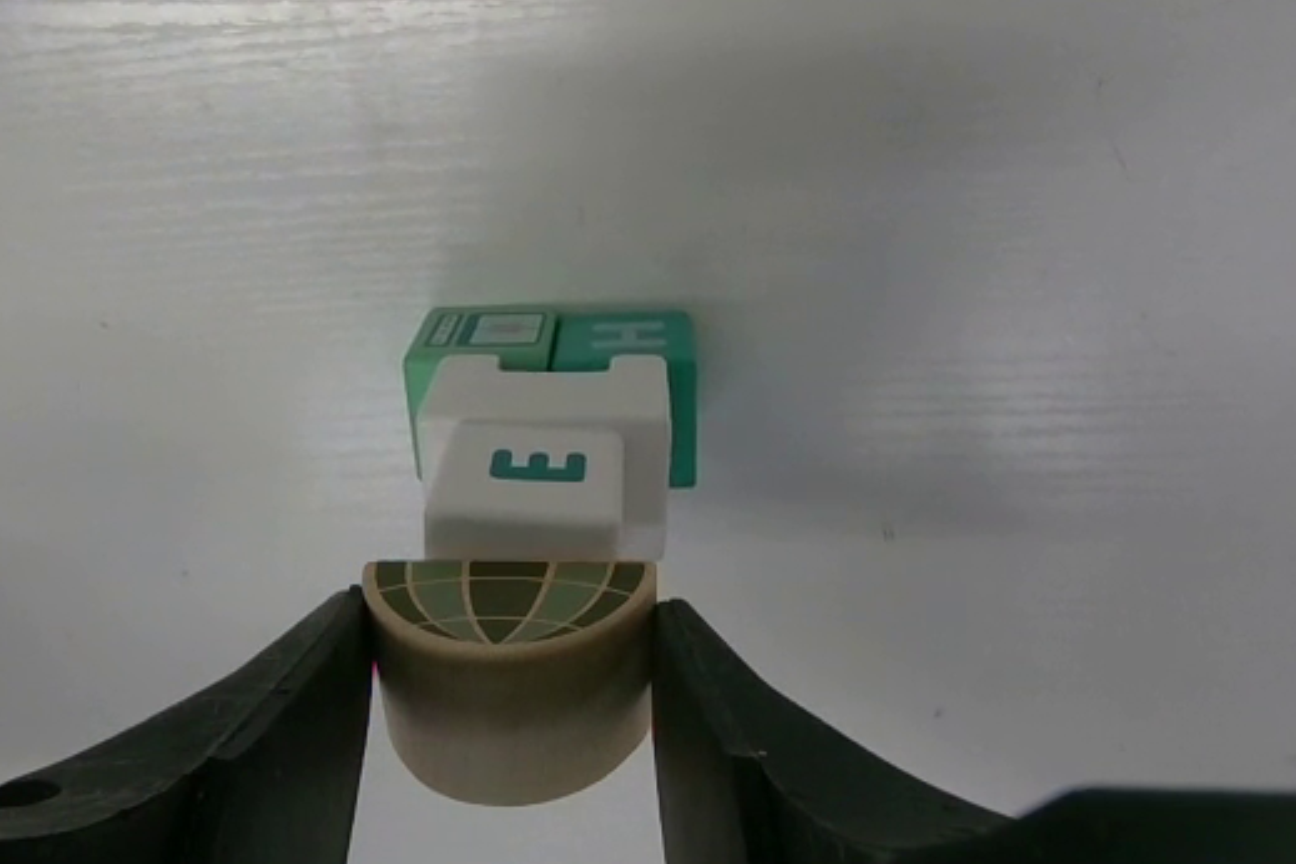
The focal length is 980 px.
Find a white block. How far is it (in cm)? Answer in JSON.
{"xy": [513, 490], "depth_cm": 15.2}
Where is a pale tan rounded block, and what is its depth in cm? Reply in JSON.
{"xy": [495, 725], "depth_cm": 13.2}
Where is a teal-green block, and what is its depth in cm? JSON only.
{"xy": [652, 333], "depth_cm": 20.9}
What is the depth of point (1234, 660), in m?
0.256
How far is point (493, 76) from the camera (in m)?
0.198
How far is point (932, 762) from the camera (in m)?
0.281
